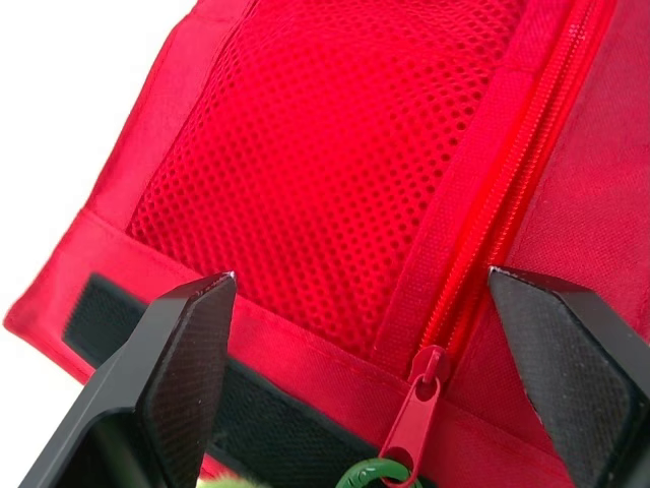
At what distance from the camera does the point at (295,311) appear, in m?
0.110

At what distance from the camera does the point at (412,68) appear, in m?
0.116

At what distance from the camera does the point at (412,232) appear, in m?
0.103

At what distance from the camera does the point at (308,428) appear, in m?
0.100

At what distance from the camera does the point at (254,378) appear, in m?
0.109

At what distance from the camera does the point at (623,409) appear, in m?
0.058

